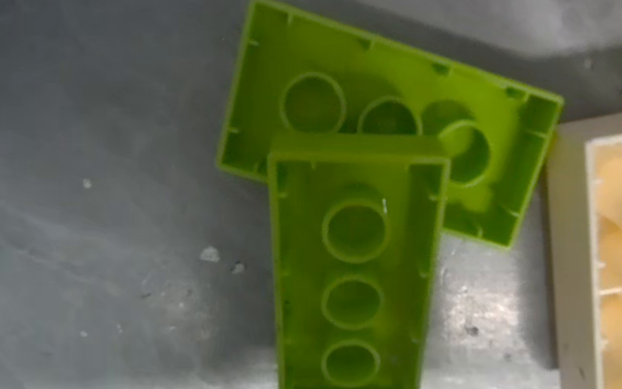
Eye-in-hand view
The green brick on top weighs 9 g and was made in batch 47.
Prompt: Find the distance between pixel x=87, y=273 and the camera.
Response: 12.2 cm

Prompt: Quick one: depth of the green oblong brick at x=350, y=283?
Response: 10.4 cm

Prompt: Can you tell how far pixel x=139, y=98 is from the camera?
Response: 11.2 cm

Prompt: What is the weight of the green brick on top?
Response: 9 g

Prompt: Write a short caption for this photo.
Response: Upturned green toy bricks on a grey surface

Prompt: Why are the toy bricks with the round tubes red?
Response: They're green, not red.

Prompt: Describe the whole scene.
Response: Two green plastic toy bricks lie upside down on a scuffed grey surface, one partly resting over the other. Their hollow undersides and round tubes face the camera. At the right edge is part of a pale, open-topped object with something yellowish-orange inside.

